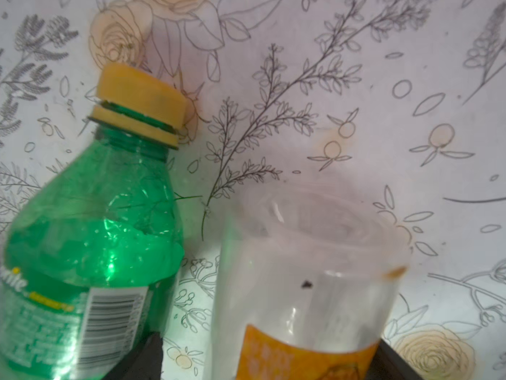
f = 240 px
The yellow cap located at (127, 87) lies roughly 10 centimeters from the fingertips.
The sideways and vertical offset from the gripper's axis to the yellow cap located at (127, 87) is 5 centimeters left and 9 centimeters up.
